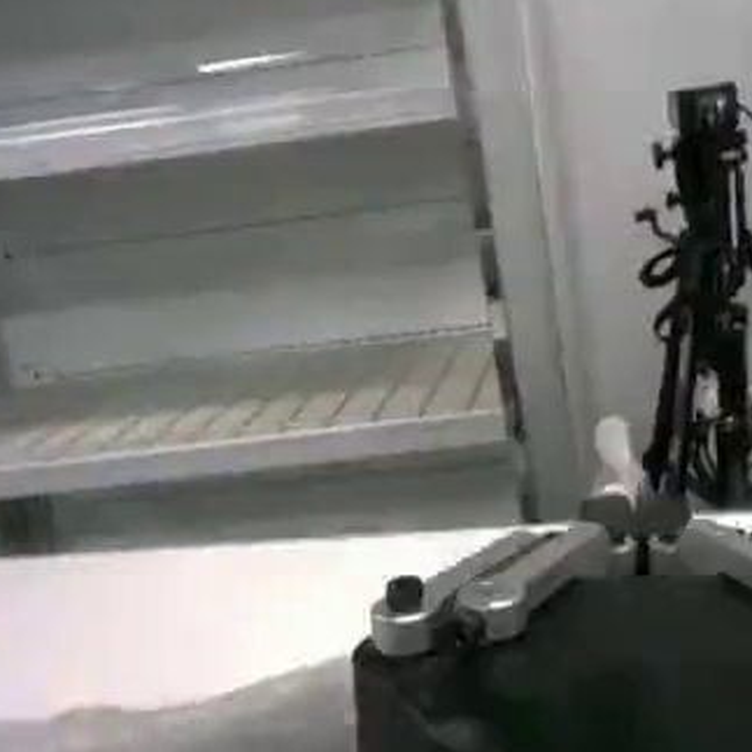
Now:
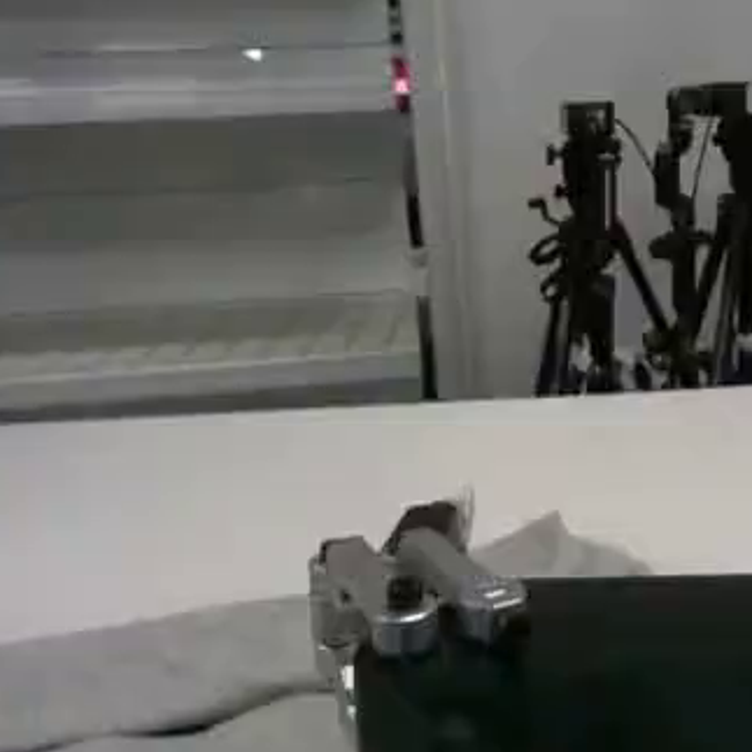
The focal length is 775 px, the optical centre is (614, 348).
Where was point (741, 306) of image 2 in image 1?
out of view
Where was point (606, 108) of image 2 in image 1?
[727, 92]
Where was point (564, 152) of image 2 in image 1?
[676, 152]
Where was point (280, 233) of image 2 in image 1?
[360, 267]
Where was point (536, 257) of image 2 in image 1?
[648, 279]
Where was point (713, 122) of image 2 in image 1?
out of view
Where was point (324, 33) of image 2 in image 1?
[395, 37]
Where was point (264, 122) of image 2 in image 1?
[335, 144]
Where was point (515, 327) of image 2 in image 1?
[628, 353]
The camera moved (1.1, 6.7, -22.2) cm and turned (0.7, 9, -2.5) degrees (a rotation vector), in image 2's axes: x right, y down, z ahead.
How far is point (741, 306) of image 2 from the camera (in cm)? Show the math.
Match in image 1: out of view, so can't triangulate
Estimated depth: about 129.5 cm
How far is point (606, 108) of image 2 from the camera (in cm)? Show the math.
Match in image 1: (727, 92)
Lens distortion: small
With the camera's turn undone = (727, 92) rotated by (-0.7, -9, 2.5) degrees = (615, 108)
Shift in x = 615 - 606 = 9 px, too small to triangulate
Estimated depth: about 106.8 cm
